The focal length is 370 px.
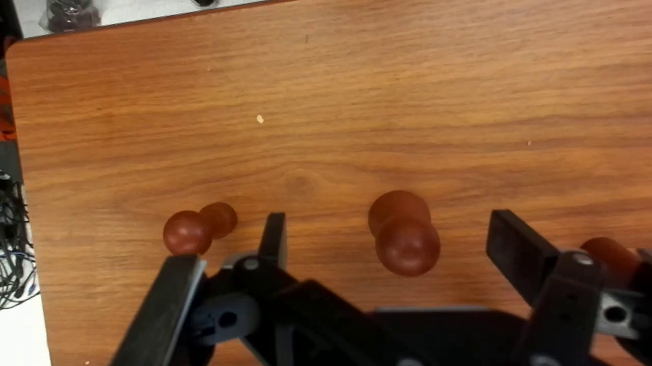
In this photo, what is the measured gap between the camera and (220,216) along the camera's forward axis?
0.24 meters

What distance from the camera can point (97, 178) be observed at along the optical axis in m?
0.28

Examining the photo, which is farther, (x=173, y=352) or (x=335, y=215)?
(x=335, y=215)

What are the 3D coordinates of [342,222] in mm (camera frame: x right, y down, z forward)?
(11, 26, 254)

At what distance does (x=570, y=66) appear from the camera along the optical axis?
0.22 metres

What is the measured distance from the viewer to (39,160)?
0.28 meters

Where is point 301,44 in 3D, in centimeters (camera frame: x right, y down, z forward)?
(-1.6, -9.1, 24.5)

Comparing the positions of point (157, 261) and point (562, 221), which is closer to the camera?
point (562, 221)

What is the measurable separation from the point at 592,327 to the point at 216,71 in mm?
243

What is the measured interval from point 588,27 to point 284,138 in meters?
0.20

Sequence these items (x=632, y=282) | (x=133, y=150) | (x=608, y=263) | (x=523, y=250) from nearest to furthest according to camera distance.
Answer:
(x=632, y=282), (x=523, y=250), (x=608, y=263), (x=133, y=150)

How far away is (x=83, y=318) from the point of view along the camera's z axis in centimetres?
29.1

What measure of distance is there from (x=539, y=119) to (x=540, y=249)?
5.24 inches

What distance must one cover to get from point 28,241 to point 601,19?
4.873 feet

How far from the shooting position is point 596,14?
0.22m

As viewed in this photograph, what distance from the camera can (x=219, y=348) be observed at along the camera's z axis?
272 mm

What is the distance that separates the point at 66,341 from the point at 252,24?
282mm

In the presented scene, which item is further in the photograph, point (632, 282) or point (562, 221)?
point (562, 221)

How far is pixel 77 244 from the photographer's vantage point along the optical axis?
0.28m

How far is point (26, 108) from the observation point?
0.913 ft

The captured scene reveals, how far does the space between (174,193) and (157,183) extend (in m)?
0.01

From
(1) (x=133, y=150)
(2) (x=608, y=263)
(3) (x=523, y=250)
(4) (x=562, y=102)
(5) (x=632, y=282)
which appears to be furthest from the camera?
(1) (x=133, y=150)

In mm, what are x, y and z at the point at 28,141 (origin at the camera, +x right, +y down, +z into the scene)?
(-223, -32, 281)
